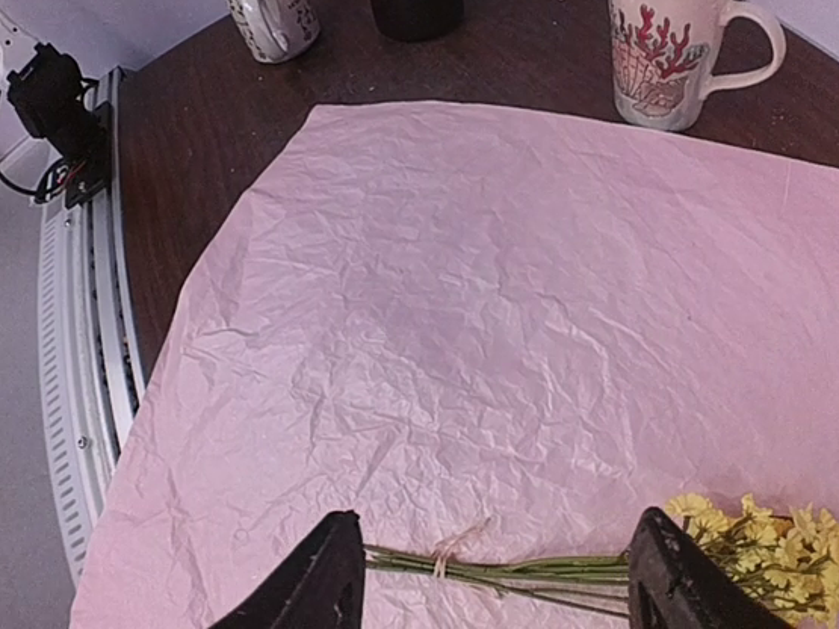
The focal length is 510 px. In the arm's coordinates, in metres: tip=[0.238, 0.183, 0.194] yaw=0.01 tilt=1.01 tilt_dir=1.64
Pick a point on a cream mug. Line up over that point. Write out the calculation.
Cream mug: at (674, 5)
Spot straight below the gripper: (530, 555)
Gap right in the picture ≈ 0.118 m
Gap up in the picture ≈ 0.286 m
Picture right, in the arm's axes = (cos(yaw), sin(yaw)) = (cos(0.01), sin(0.01)) = (1.000, 0.010)
Picture up, in the arm's axes = (-sin(yaw), cos(yaw)) = (-0.010, 1.000)
Move = gap right × picture right + gap up × picture up = 0.118 × (1.000, 0.010) + 0.286 × (-0.010, 1.000) = (0.115, 0.287) m
Target = tip + move = (0.238, 0.183) + (0.115, 0.287) = (0.353, 0.470) m
Length of the move = √(0.115² + 0.287²) = 0.309 m
Lined up to begin with (within 0.02 m)? 0.309 ≥ 0.02, so no
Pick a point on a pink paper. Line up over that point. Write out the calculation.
Pink paper: at (543, 325)
Spot straight below the gripper: (530, 555)
Gap right in the picture ≈ 0.014 m
Gap up in the picture ≈ 0.137 m
Picture right, in the arm's axes = (cos(yaw), sin(yaw)) = (cos(0.01), sin(0.01)) = (1.000, 0.010)
Picture up, in the arm's axes = (-sin(yaw), cos(yaw)) = (-0.010, 1.000)
Move = gap right × picture right + gap up × picture up = 0.014 × (1.000, 0.010) + 0.137 × (-0.010, 1.000) = (0.013, 0.137) m
Target = tip + move = (0.238, 0.183) + (0.013, 0.137) = (0.251, 0.320) m
Length of the move = √(0.013² + 0.137²) = 0.138 m
Lined up to begin with (within 0.02 m)? 0.138 ≥ 0.02, so no
